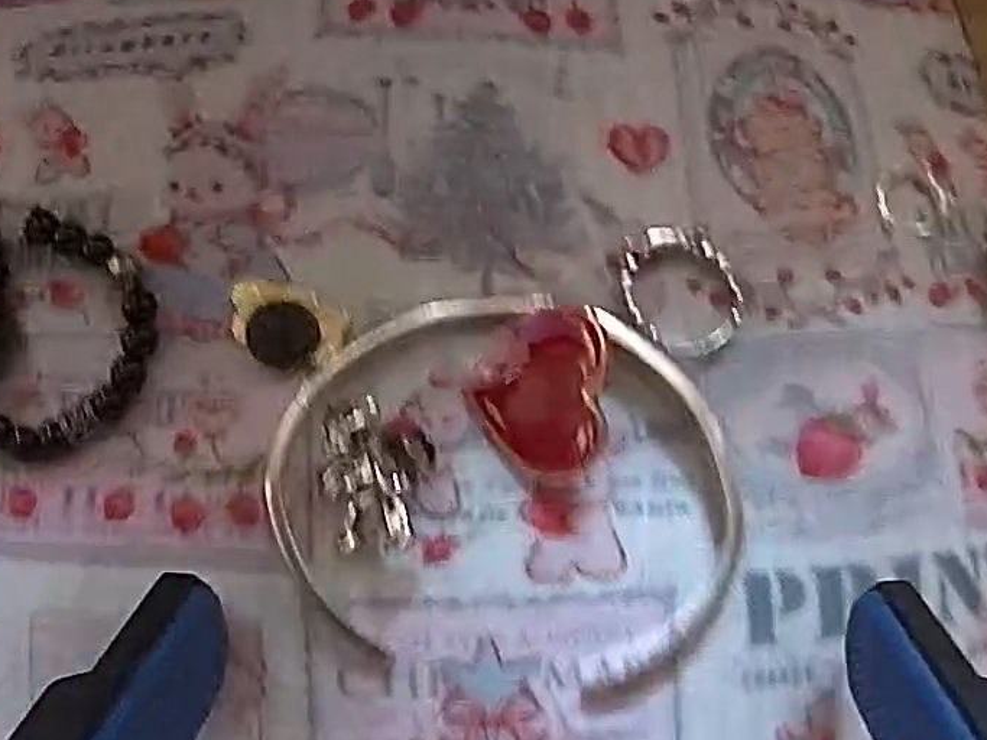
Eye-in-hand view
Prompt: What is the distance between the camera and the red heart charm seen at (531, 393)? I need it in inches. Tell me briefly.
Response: In camera coordinates, the red heart charm seen at (531, 393) has a depth of 5.2 in.

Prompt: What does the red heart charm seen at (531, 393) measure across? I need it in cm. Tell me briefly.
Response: The estimated width of the red heart charm seen at (531, 393) is 2.0 cm.

